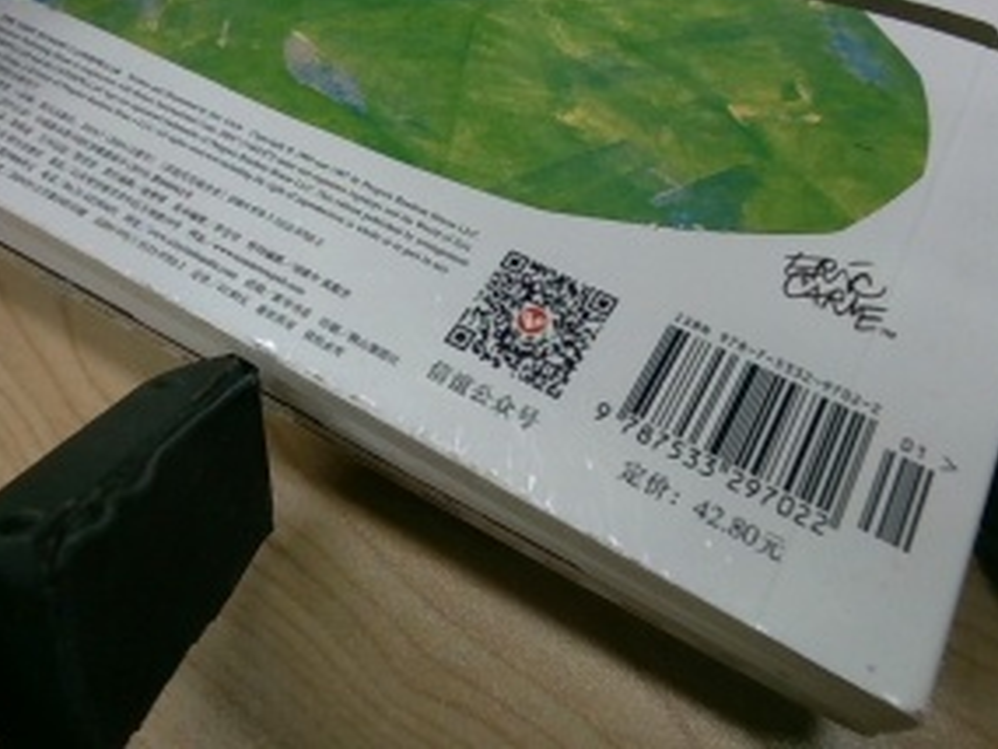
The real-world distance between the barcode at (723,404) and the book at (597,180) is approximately 3.0 centimetres.
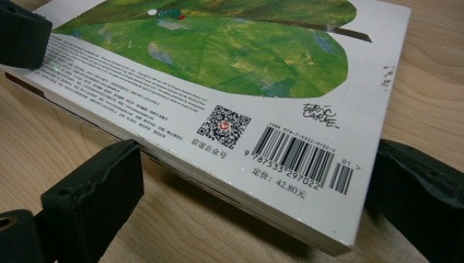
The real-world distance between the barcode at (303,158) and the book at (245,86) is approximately 3.4 centimetres.
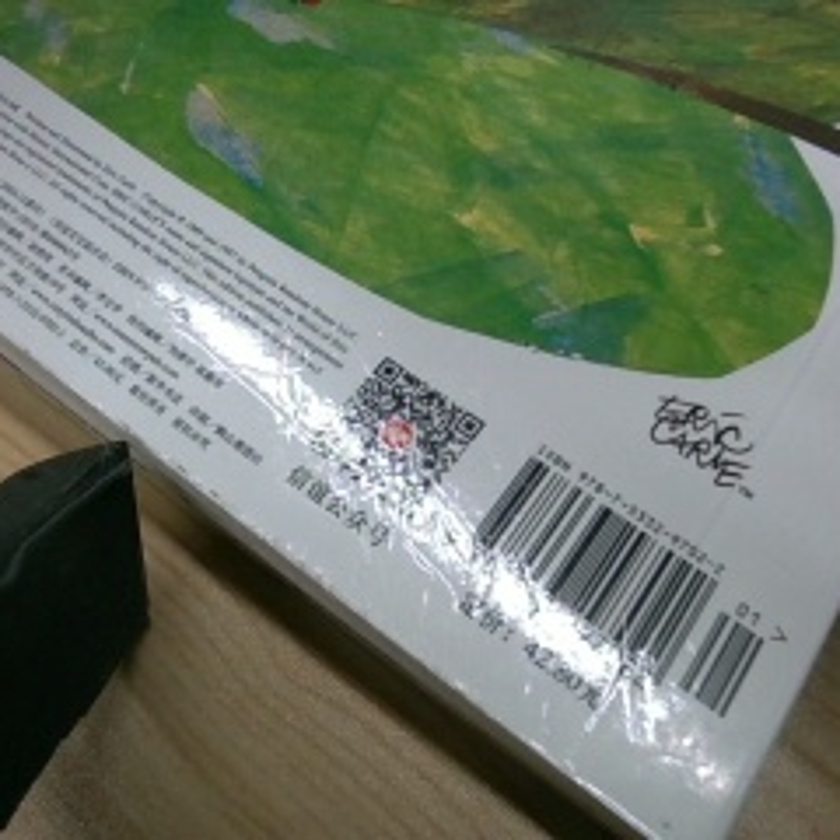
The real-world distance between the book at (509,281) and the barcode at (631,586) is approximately 4.2 centimetres.
